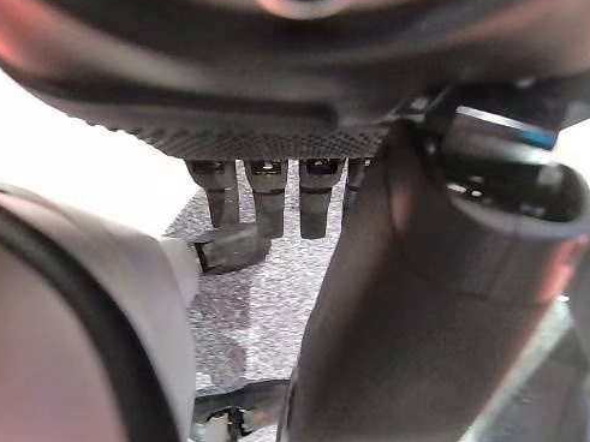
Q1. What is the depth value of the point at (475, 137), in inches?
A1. 2.4

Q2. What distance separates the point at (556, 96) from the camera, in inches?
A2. 2.4

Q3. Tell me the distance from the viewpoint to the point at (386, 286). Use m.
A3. 0.067

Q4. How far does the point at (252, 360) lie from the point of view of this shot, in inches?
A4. 22.9

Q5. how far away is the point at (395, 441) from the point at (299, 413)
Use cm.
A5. 2.3

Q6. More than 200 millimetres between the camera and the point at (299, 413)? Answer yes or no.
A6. no

